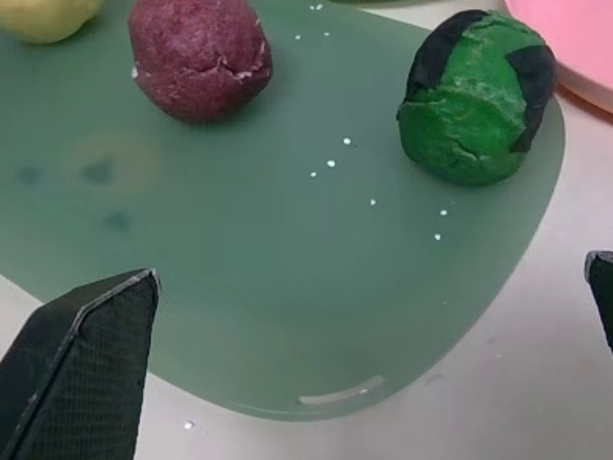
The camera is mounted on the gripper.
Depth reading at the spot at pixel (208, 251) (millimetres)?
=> approximately 227 mm
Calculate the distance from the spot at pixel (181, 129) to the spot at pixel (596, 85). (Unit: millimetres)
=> approximately 173 mm
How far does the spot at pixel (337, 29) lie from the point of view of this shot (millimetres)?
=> approximately 313 mm
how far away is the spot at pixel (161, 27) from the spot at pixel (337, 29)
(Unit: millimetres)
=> approximately 105 mm
